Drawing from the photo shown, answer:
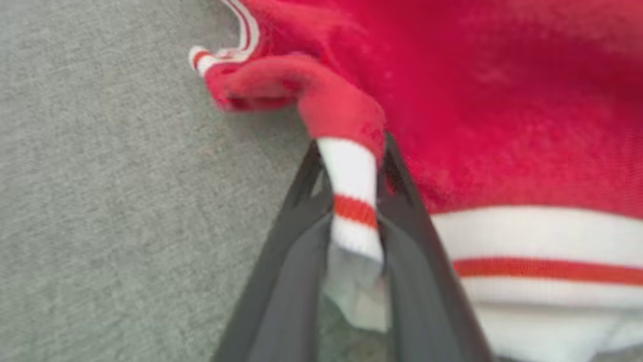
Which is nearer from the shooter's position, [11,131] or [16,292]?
[16,292]

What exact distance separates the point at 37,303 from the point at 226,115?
0.213 ft

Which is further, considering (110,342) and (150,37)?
(150,37)

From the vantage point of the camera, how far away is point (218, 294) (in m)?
0.105

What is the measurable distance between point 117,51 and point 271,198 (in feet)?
0.258

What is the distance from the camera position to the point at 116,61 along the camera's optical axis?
0.142m

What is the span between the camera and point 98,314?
0.103 metres

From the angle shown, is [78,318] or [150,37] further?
[150,37]

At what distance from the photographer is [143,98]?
0.440ft

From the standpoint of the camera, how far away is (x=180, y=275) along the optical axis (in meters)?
0.107

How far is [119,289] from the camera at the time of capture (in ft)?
0.347

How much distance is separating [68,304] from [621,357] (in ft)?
0.411

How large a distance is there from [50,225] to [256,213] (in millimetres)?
52

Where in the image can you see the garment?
(572, 19)

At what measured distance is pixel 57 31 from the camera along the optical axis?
0.493 ft

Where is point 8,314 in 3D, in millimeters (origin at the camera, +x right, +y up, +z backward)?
(-70, -30, -103)

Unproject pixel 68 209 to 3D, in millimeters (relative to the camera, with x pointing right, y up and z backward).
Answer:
(-65, -7, -115)

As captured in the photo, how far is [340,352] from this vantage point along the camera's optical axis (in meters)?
0.099
